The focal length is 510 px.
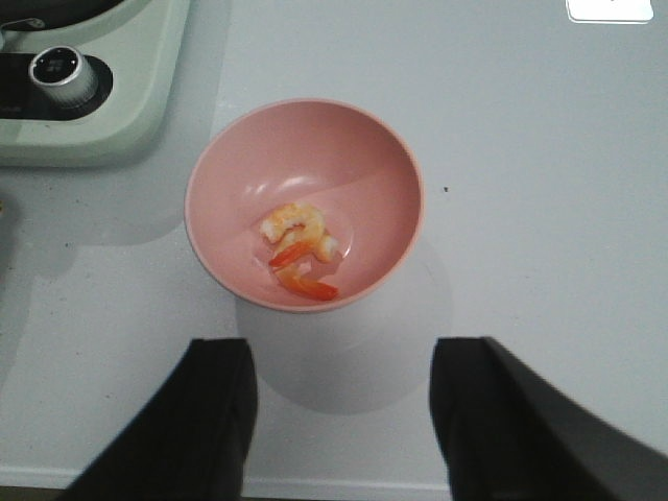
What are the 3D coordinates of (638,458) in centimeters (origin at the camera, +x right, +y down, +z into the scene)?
(4.2, 3.0, 7.1)

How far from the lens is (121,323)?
324 millimetres

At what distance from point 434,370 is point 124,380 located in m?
0.254

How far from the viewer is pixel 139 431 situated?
82 millimetres

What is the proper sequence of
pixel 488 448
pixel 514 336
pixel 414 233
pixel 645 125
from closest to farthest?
pixel 488 448, pixel 414 233, pixel 514 336, pixel 645 125

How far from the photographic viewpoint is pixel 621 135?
1.204 ft

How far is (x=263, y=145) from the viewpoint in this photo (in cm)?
32.4

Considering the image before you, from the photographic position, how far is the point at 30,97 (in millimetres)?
320

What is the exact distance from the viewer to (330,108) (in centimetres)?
31.5

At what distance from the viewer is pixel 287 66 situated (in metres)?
0.403

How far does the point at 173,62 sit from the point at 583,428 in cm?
34.7

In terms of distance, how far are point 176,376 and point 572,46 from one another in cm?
41.2

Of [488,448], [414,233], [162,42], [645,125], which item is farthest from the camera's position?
[645,125]

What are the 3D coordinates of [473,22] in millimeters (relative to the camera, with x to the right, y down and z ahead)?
(114, -173, 414)

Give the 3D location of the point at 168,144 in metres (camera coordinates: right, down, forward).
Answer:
(-0.118, -0.069, 0.377)

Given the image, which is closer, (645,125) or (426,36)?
(645,125)

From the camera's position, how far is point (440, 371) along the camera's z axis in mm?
103

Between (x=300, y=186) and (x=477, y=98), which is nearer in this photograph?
(x=300, y=186)

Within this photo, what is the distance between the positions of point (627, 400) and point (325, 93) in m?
0.283

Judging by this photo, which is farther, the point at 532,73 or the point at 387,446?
the point at 532,73

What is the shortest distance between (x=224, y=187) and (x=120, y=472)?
25.3 centimetres

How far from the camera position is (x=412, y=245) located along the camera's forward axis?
0.270 meters
